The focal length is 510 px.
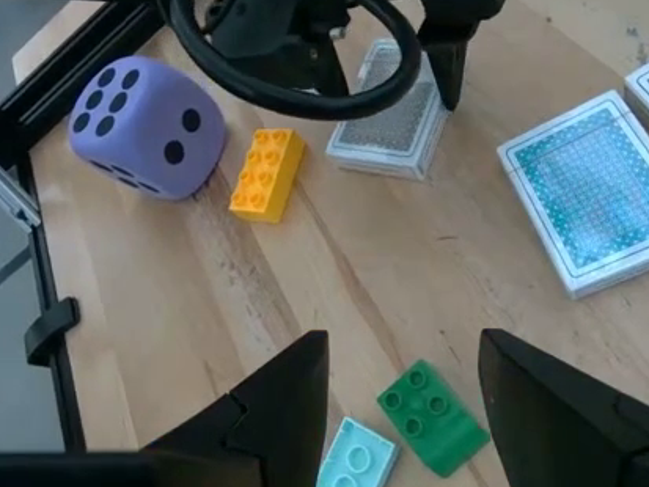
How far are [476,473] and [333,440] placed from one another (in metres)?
0.07

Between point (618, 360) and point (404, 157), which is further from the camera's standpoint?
point (404, 157)

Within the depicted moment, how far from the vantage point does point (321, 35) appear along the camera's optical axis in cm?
23.2

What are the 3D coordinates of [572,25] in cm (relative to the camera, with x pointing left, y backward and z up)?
(-15.0, -30.1, 13.1)

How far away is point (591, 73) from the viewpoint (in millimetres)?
284

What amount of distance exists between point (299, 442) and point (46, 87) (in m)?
0.59

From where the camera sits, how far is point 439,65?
0.27 meters

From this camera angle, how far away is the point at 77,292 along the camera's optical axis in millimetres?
431

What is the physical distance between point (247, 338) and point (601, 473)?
0.28 meters

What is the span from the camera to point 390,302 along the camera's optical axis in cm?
29.0

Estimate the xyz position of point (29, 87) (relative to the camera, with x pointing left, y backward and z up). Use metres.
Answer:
(0.309, -0.555, 0.164)

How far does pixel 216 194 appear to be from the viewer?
1.292 feet

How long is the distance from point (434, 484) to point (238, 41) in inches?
8.91

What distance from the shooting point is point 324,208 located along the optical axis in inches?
13.36

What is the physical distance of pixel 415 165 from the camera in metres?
0.30

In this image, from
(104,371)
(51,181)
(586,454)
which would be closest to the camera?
(586,454)

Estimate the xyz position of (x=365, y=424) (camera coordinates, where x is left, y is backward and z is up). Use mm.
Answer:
(-22, -270, -98)

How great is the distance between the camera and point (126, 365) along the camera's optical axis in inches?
14.67

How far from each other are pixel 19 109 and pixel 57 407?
1.095 ft

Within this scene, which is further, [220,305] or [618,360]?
[220,305]

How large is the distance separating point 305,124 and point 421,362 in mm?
203

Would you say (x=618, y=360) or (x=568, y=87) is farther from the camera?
(x=568, y=87)

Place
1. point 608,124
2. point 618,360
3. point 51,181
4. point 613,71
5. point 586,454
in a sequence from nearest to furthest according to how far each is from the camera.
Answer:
1. point 586,454
2. point 618,360
3. point 608,124
4. point 613,71
5. point 51,181
